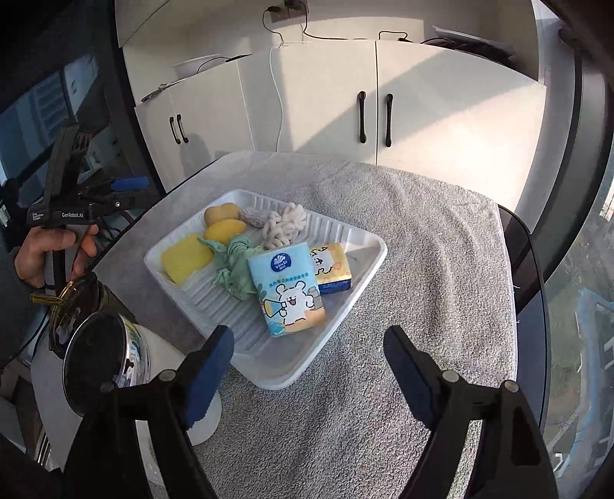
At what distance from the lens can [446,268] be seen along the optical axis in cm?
24.9

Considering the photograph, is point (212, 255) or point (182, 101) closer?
point (212, 255)

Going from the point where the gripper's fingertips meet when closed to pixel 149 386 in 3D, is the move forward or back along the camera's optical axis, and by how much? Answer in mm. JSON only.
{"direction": "back", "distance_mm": 67}

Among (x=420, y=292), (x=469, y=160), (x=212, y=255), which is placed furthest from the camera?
(x=469, y=160)

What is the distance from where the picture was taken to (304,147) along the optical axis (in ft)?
1.936

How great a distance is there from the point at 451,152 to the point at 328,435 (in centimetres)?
55.1

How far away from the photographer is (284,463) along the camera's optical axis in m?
0.140

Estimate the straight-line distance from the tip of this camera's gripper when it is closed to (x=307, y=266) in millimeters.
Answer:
79

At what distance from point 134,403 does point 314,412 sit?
0.152 meters

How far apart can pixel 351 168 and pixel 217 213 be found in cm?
27.9

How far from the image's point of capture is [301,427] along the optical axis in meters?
0.162

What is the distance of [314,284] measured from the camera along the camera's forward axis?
0.202m

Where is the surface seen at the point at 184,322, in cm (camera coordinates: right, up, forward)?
(-14.4, -6.5, 24.2)

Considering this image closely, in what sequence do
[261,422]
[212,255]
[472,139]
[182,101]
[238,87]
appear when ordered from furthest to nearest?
[182,101]
[238,87]
[472,139]
[212,255]
[261,422]

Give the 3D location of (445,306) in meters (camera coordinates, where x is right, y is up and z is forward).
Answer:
(0.145, -0.042, 0.216)

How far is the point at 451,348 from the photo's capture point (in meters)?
0.187

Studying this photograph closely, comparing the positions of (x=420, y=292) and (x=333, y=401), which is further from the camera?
(x=420, y=292)

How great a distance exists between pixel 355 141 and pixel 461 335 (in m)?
0.491

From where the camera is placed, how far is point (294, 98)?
0.486 m

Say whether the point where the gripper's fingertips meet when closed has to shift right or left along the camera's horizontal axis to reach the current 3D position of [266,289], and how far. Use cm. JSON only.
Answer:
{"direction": "left", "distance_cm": 3.6}

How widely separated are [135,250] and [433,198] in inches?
21.30

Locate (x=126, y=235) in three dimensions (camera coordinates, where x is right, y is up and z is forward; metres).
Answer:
(-0.388, 0.068, 0.393)

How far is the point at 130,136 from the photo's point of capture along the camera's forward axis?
81.6cm

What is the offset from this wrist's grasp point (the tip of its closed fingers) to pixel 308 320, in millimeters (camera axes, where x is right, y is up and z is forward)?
(0, -11, 74)

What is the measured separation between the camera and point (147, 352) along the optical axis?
0.109m

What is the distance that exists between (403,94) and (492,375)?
1.686 feet

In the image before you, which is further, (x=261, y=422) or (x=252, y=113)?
(x=252, y=113)
